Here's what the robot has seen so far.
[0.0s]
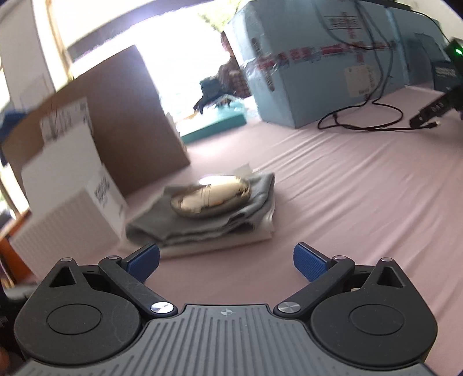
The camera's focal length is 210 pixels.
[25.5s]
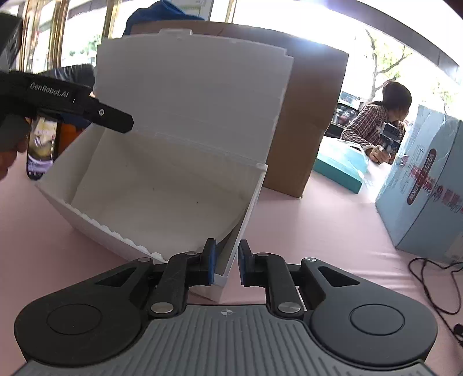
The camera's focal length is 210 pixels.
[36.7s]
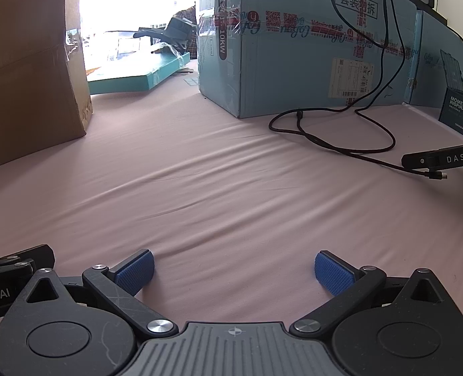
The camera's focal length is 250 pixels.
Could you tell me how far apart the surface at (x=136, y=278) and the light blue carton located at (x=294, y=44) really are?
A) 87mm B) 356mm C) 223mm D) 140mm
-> B) 356mm
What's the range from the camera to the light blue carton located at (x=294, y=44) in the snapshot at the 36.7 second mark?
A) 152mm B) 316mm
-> B) 316mm
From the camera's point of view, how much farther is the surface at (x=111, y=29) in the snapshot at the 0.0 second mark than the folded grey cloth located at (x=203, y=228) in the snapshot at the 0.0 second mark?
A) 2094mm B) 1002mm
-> A) 2094mm
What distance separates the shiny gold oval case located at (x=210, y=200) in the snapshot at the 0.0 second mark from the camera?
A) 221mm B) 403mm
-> A) 221mm
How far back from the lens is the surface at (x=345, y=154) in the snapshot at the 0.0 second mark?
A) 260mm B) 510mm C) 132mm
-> A) 260mm
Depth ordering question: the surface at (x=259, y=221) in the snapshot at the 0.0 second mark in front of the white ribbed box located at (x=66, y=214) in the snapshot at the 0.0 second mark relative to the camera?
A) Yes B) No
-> A) Yes
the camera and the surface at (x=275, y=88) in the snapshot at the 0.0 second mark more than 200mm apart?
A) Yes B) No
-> A) Yes
